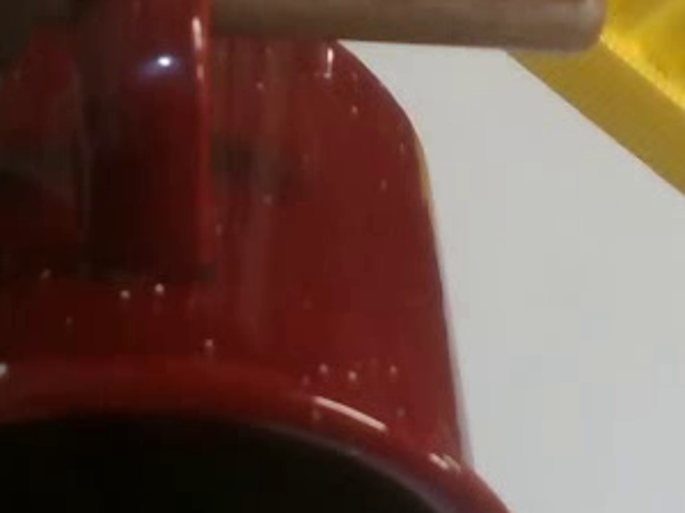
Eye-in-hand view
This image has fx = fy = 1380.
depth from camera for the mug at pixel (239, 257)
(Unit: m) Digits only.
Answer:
0.161
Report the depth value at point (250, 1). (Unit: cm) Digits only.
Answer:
15.0
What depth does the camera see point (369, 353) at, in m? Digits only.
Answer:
0.161
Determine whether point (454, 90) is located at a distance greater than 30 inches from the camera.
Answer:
no
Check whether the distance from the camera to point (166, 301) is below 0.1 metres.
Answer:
no
